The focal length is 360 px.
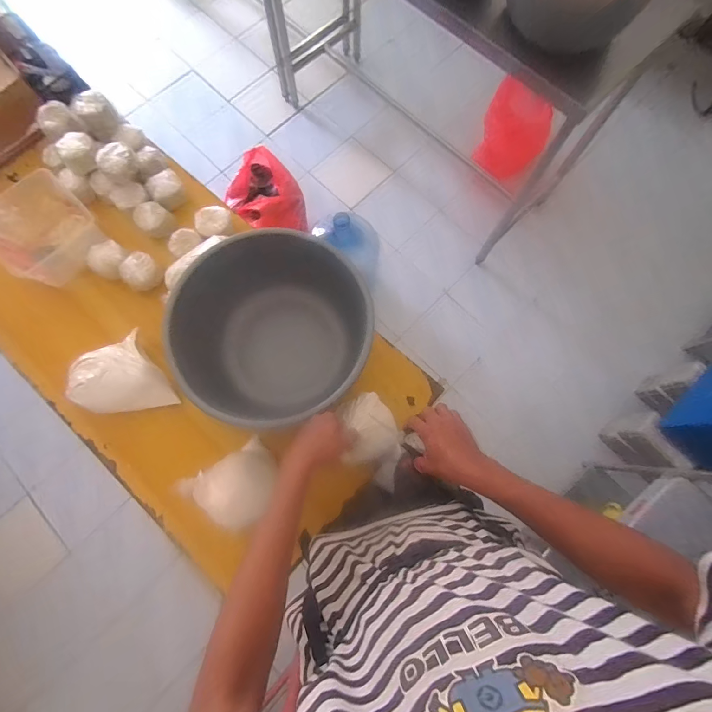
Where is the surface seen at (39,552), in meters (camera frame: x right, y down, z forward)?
(-1.264, 0.782, 1.442)

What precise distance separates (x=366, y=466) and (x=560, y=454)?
3.643ft

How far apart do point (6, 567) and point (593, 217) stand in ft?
9.180

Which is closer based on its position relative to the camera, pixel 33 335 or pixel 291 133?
pixel 33 335

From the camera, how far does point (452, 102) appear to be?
6.230 feet

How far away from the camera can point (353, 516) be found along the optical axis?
0.734 m

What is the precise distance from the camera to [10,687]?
1.335 metres

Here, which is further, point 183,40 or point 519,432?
point 183,40

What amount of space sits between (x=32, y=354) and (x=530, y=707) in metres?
1.037

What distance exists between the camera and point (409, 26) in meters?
1.852

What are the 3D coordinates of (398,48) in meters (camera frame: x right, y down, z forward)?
(0.230, -1.680, 1.974)

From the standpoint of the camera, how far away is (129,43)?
1.954m

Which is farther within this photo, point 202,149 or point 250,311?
point 202,149

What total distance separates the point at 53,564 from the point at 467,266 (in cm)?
213.1

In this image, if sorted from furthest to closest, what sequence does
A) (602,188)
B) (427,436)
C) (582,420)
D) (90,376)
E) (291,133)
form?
(291,133), (602,188), (582,420), (90,376), (427,436)

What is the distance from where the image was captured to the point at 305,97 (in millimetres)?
1883

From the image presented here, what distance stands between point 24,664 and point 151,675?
0.448m

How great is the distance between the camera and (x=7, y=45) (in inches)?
36.06

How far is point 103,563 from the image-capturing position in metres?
1.447

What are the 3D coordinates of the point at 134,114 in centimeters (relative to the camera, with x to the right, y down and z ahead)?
(-116.8, -127.0, 190.3)

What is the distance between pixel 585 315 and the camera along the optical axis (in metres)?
1.657

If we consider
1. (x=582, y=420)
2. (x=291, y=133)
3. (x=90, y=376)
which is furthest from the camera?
(x=291, y=133)

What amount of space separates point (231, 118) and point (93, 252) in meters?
1.587
